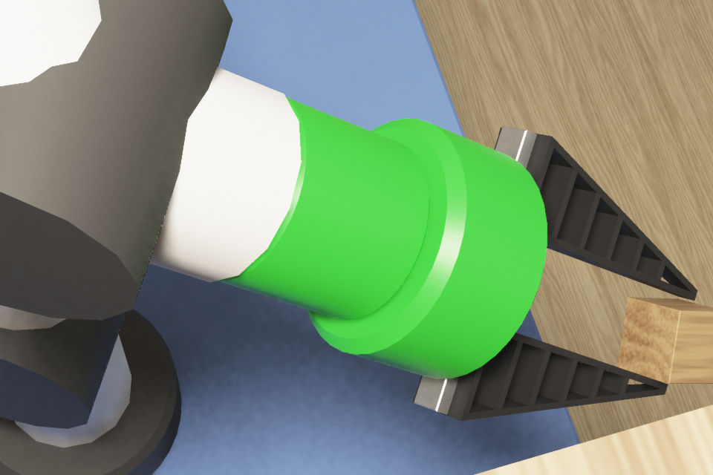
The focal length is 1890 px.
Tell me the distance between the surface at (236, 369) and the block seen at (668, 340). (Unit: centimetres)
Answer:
36.1
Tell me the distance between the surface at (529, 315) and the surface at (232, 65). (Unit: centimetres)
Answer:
23.3
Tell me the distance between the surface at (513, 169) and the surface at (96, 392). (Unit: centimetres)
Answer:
29.9
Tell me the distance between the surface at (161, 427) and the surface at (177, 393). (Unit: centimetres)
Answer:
2.2
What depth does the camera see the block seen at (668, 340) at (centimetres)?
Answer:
72.0
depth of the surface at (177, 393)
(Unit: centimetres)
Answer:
99.3
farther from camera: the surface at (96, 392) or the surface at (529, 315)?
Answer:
surface at (529, 315)
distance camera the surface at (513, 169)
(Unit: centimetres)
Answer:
64.4
